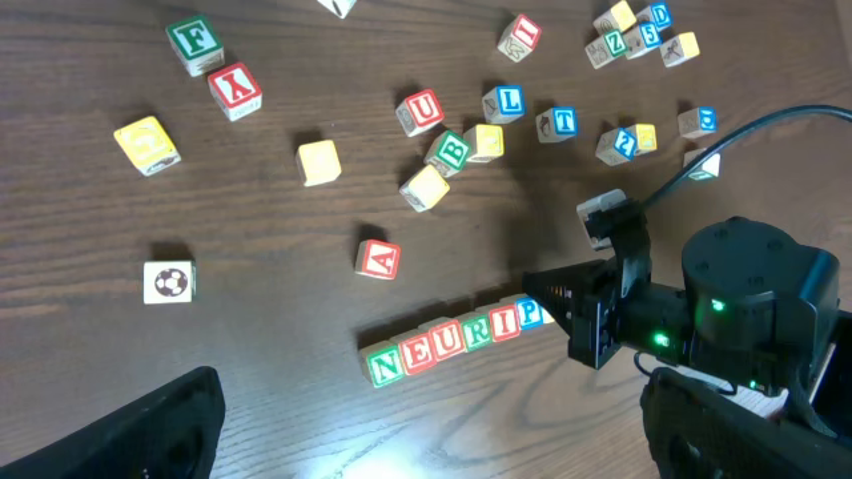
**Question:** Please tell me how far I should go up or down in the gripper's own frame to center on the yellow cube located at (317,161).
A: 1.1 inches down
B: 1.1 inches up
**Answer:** A

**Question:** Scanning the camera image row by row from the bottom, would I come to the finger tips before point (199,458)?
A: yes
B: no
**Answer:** B

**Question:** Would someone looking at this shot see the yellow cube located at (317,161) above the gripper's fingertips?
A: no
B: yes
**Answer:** B

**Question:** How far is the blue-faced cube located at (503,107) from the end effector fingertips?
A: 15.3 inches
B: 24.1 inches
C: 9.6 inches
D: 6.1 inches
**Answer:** A

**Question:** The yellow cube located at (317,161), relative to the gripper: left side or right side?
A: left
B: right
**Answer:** A

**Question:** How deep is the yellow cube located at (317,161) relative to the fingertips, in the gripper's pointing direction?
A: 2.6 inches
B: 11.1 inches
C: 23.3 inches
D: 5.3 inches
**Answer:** B

